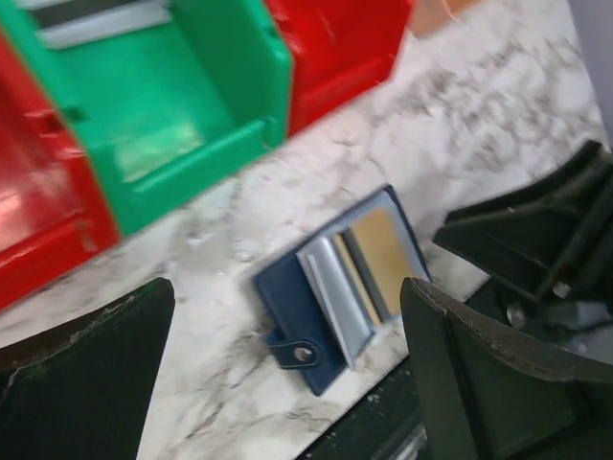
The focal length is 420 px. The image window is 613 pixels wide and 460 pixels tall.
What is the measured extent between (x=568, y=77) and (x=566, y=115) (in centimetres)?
5.7

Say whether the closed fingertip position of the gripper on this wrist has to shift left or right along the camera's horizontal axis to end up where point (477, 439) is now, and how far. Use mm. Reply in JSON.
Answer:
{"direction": "right", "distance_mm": 42}

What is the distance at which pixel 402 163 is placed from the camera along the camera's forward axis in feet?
1.25

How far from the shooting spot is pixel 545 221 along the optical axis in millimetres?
274

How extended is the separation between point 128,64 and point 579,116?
581 mm

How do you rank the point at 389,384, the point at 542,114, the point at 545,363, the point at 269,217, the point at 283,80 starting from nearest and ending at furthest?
the point at 545,363
the point at 283,80
the point at 269,217
the point at 389,384
the point at 542,114

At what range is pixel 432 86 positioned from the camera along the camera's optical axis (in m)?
0.41

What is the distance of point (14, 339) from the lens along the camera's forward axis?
0.722 feet

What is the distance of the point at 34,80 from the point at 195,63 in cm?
13.1

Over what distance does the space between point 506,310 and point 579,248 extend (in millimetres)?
192

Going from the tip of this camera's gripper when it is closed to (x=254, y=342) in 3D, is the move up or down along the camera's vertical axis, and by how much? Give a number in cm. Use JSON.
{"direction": "down", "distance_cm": 5.9}

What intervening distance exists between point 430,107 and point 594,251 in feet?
0.68

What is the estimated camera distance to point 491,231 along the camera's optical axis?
0.964 ft

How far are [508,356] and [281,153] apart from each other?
0.26 meters

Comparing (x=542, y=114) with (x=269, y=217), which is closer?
(x=269, y=217)

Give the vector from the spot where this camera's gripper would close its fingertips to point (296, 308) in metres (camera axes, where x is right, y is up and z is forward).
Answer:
(-0.001, -0.035, 0.147)

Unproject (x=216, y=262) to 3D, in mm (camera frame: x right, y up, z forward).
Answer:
(-61, -22, 282)

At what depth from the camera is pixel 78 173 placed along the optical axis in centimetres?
17.7

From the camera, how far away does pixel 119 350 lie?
10.4 centimetres

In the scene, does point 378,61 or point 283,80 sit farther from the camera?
point 378,61

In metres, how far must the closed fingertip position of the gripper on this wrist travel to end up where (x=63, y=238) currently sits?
0.12

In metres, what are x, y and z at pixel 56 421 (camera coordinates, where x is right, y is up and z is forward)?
(-0.048, -0.036, 0.078)

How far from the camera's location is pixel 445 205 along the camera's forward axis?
408 millimetres

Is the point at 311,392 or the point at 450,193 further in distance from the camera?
the point at 450,193

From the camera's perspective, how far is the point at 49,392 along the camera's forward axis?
75 millimetres

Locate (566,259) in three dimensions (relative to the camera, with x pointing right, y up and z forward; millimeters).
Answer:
(171, -19, 269)

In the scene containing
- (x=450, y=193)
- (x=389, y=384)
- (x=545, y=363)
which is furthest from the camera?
(x=450, y=193)
